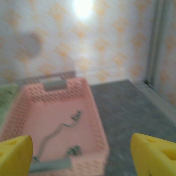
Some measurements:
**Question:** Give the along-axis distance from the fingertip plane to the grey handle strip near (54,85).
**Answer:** 36.1 cm.

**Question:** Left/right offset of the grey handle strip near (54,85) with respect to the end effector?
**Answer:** 8.7 cm to the left.

